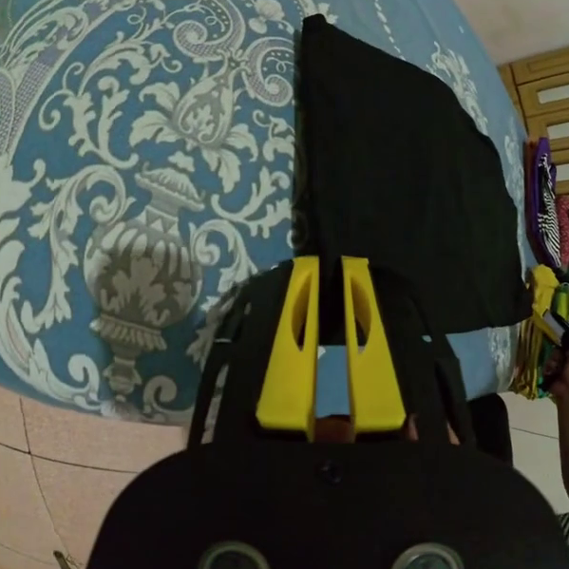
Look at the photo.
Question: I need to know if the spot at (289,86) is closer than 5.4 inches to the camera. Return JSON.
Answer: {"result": false}

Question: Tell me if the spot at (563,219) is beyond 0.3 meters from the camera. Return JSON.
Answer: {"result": true}

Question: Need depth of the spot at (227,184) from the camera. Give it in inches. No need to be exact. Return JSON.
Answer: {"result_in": 7}

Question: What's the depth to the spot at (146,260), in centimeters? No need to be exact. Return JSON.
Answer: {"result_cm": 15}

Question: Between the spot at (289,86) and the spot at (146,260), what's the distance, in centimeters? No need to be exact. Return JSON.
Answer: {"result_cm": 18}

